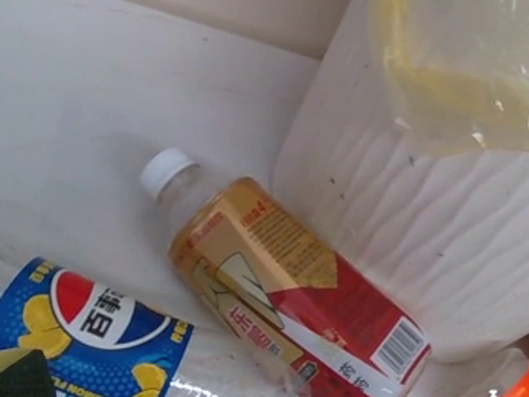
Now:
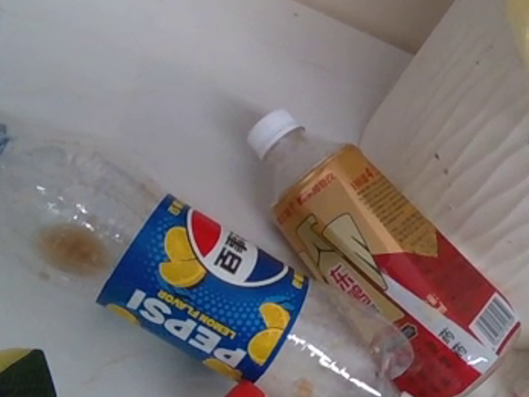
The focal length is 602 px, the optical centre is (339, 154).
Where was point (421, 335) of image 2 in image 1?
[322, 372]
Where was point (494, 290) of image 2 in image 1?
[401, 315]
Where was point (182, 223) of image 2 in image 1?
[44, 290]
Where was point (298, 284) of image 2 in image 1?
[177, 338]
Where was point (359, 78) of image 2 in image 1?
[275, 98]
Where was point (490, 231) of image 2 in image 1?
[391, 254]
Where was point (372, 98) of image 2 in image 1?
[290, 117]
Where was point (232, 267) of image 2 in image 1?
[101, 331]
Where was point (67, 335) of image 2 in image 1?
out of view
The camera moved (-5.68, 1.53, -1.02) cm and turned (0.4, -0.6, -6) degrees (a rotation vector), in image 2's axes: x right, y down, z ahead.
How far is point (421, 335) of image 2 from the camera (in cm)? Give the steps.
Same point in image 1: (322, 372)
Lens distortion: small
With the camera's turn undone = (322, 372) rotated by (-0.4, 0.6, 6) degrees = (305, 374)
Shift in x = 305 - 421 = -116 px
Pixels from centre = 305 - 339 = -34 px
Depth = (focal length * move right - pixels from centre * move ahead) / shift = (602 * (-5.68) - (-34) * (-1.02)) / (-116) = (-3419.36 - 34.68) / (-116) = -3454.04 / (-116) = 29.8 cm
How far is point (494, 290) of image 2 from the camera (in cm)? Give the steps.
Same point in image 1: (401, 315)
Lens distortion: small
With the camera's turn undone = (401, 315) rotated by (-0.4, 0.6, 6) degrees = (390, 326)
Shift in x = 390 - 494 = -104 px
Pixels from centre = 390 - 339 = 51 px
Depth = (focal length * move right - pixels from centre * move ahead) / shift = (602 * (-5.68) - 51 * (-1.02)) / (-104) = (-3419.36 - (-52.02)) / (-104) = -3367.34 / (-104) = 32.4 cm
